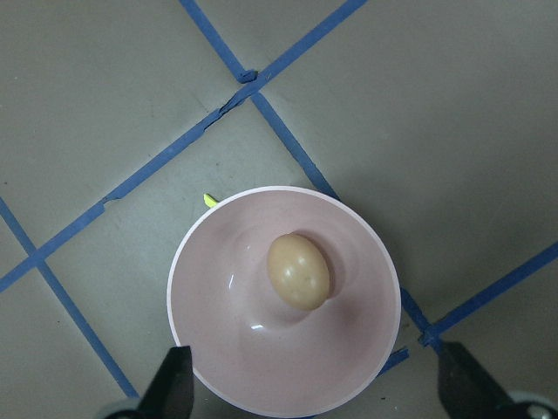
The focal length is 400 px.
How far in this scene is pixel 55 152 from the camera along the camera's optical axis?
343 mm

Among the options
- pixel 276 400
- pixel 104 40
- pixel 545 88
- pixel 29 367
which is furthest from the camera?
pixel 29 367

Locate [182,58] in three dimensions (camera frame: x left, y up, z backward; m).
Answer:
(0.081, 0.120, -0.324)

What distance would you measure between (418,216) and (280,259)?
11.0 cm

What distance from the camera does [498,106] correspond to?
0.296 metres

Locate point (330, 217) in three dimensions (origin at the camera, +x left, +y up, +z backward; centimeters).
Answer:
(-3.3, -0.6, -27.8)

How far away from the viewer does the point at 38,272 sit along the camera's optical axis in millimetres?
351

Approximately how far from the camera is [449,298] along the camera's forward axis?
30.9 centimetres

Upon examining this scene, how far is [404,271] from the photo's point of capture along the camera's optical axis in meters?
0.312

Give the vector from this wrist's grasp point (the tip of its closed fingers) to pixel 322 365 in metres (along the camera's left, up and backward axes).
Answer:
(-0.016, -0.054, -0.129)

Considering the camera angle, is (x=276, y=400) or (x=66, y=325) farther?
(x=66, y=325)

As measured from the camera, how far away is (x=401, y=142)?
0.306 m

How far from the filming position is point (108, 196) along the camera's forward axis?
0.339 meters

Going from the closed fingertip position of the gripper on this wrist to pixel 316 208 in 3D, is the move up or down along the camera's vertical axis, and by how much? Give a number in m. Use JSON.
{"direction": "up", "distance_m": 0.059}

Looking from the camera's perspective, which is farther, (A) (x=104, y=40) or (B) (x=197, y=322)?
(A) (x=104, y=40)

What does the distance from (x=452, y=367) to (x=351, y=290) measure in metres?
0.167

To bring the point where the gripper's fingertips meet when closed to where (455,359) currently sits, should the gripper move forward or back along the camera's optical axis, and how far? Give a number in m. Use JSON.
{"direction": "back", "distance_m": 0.028}

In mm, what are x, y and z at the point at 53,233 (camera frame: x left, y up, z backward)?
(198, -21, -347)

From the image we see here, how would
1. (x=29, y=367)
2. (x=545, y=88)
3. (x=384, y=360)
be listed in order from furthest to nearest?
(x=29, y=367)
(x=545, y=88)
(x=384, y=360)

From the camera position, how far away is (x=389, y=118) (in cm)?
30.6

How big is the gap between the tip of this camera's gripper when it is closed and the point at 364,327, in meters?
0.132

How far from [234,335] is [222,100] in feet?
0.601

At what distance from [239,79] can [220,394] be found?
23.1 cm

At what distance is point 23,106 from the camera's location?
1.129 ft

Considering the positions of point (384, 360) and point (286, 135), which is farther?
point (286, 135)

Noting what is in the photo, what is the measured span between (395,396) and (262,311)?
12.5cm

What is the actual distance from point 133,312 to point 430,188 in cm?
26.2
